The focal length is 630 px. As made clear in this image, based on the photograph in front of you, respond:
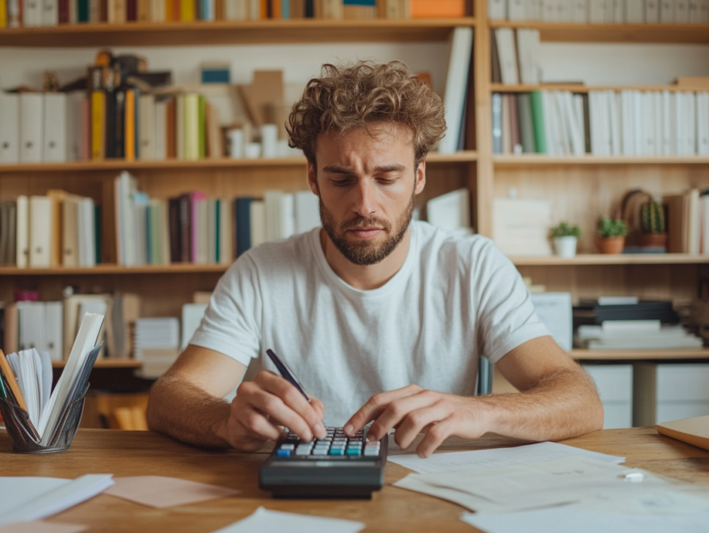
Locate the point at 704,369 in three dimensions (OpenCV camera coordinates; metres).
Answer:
(1.28, 0.38, 2.30)

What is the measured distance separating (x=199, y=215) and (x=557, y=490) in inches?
81.0

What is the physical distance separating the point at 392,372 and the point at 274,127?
1486 mm

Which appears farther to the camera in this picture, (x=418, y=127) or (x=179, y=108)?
(x=179, y=108)

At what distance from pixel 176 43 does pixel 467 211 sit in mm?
1409

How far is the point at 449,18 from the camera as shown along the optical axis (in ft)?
8.02

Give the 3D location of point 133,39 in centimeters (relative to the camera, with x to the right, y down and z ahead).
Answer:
(-91, -94, 259)

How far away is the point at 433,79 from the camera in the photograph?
264 cm

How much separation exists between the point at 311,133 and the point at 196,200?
4.05 feet

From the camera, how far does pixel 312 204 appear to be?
2.45m

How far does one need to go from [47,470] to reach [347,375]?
647mm

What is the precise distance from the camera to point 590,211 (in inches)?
105

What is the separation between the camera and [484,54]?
243 cm

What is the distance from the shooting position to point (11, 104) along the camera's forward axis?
2.45 metres

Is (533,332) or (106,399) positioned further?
(106,399)

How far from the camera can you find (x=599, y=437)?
0.90m

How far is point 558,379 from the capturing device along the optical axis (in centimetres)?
105

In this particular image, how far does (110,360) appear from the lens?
7.97 ft

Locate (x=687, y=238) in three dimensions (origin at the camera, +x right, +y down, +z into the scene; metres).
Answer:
(1.30, -0.11, 2.46)

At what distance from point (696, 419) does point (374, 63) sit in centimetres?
99

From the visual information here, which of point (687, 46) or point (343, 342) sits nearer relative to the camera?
point (343, 342)
